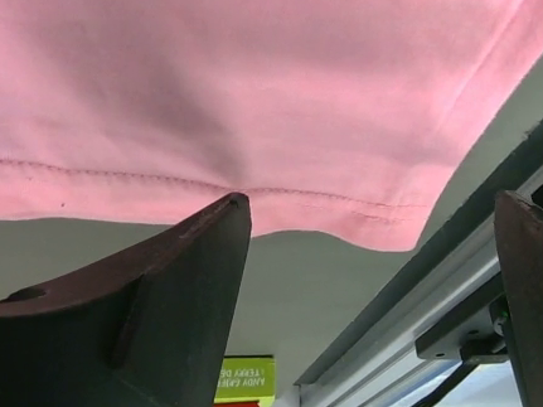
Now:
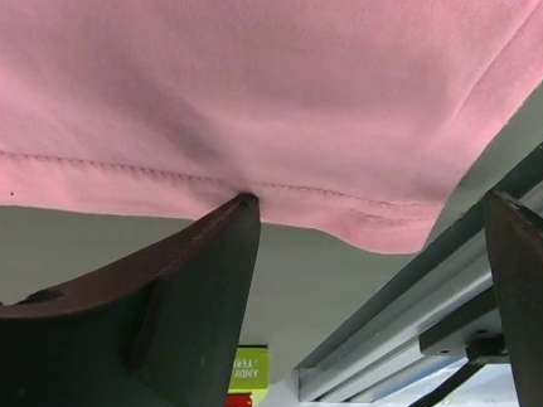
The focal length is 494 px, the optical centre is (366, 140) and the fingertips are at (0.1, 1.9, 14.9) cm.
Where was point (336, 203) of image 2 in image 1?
[339, 206]
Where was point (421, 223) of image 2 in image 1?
[414, 223]
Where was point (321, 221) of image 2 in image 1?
[325, 223]
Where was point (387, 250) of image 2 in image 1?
[384, 247]
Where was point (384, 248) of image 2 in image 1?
[382, 246]
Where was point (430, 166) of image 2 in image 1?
[421, 170]
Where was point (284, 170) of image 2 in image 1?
[293, 176]
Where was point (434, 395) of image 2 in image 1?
[431, 397]
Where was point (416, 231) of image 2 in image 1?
[410, 230]
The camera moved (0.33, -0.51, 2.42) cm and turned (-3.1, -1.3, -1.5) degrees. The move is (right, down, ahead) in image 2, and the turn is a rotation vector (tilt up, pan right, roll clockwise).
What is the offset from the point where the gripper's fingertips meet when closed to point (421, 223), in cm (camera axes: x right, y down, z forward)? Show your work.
Match in image 1: (414, 223)
Lens distortion: small
Corrected for the turn = (414, 223) rotated by (3.1, 1.3, 1.5) degrees = (423, 197)
Shift in y = 197 - 223 = -26 px
Pixels from centre = 197 - 140 = 57 px
Depth = (focal length × move down - pixels from centre × move ahead) / shift = (494 × (-0.51) - 57 × 2.42) / (-26) = (-251.94 - 137.94) / (-26) = -389.88 / (-26) = 15.0 cm
Right of the camera = (x - centre x) × depth / focal length = (421 - 366) × 15.0 / 494 = 1.7 cm
Down from the camera = (y - centre y) × depth / focal length = (223 - 140) × 15.0 / 494 = 2.5 cm
From the fingertips = (right, down, depth) - fingertips = (1.7, 2.5, 15.0) - (0.1, 1.9, 14.9) = (1.6, 0.6, 0.1) cm
Between the fingers? yes
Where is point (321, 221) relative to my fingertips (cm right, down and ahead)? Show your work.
Match in image 1: (325, 223)
Lens distortion: small
Corrected for the turn = (325, 223) rotated by (3.1, 1.3, 1.5) degrees = (335, 195)
Shift in y = 195 - 221 = -26 px
Pixels from centre = 195 - 140 = 55 px
Depth = (focal length × move down - pixels from centre × move ahead) / shift = (494 × (-0.51) - 55 × 2.42) / (-26) = (-251.94 - 133.1) / (-26) = -385.04 / (-26) = 14.8 cm
Right of the camera = (x - centre x) × depth / focal length = (321 - 366) × 14.8 / 494 = -1.3 cm
Down from the camera = (y - centre y) × depth / focal length = (221 - 140) × 14.8 / 494 = 2.4 cm
From the fingertips = (right, down, depth) - fingertips = (-1.3, 2.4, 14.8) - (0.1, 1.9, 14.9) = (-1.4, 0.5, -0.1) cm
Between the fingers? yes
